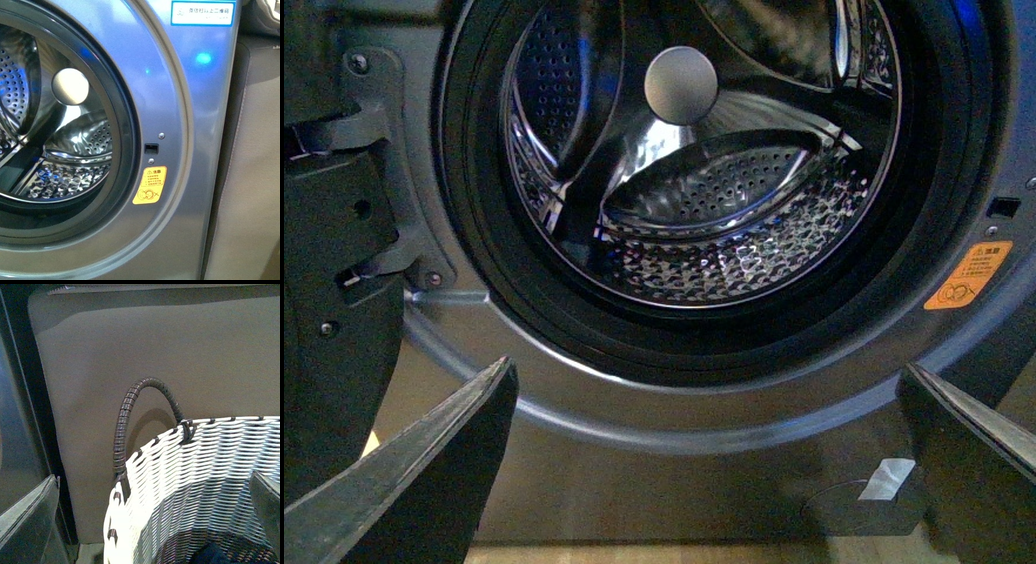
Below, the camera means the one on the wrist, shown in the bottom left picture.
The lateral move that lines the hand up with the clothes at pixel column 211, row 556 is 14.9 centimetres to the right.
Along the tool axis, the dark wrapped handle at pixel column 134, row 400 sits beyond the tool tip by 14.6 centimetres.
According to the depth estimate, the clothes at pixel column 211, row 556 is 44.1 centimetres from the camera.
